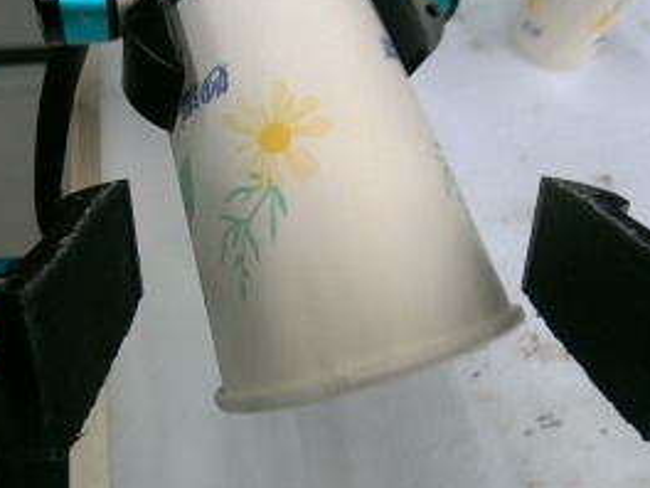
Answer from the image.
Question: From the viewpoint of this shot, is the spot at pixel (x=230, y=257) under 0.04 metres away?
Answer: Nope.

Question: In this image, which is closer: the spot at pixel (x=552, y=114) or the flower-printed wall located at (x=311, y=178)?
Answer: The flower-printed wall located at (x=311, y=178).

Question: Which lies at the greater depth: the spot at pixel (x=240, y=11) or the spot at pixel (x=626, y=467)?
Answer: The spot at pixel (x=626, y=467).

